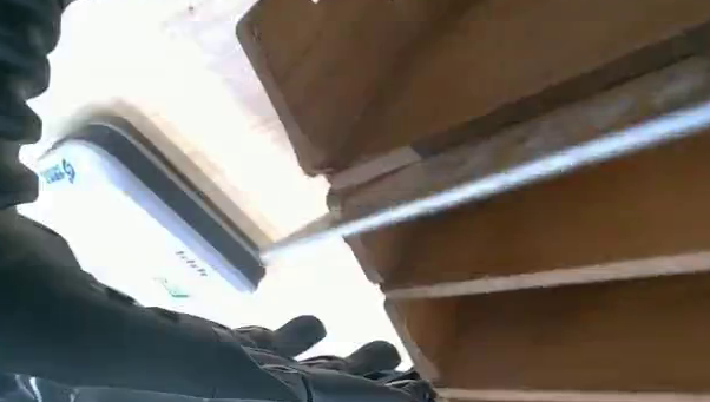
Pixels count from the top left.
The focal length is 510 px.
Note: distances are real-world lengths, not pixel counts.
Operator: How far off is pixel (212, 126) from pixel (181, 259)? Answer in a sentence.
Robot: Measured in 3D, the distance from pixel (181, 259) to pixel (212, 126) is 9.1 centimeters.
Operator: How far off is pixel (209, 210) from pixel (122, 203)? Answer in a sentence.
Robot: Measured in 3D, the distance from pixel (122, 203) to pixel (209, 210) is 4.2 centimeters.
Operator: How far off is pixel (89, 57) from pixel (160, 63)? Answer in a sentence.
Robot: Measured in 3D, the distance from pixel (160, 63) to pixel (89, 57) is 4.1 centimeters.
Operator: distance camera pixel (212, 126)
Answer in a sentence.
Robot: From the viewpoint of this photo, pixel (212, 126) is 23.3 centimeters away.
Operator: Give the depth of pixel (301, 278) relative to the camera. Answer in a sentence.
Robot: The depth of pixel (301, 278) is 30.5 centimeters.
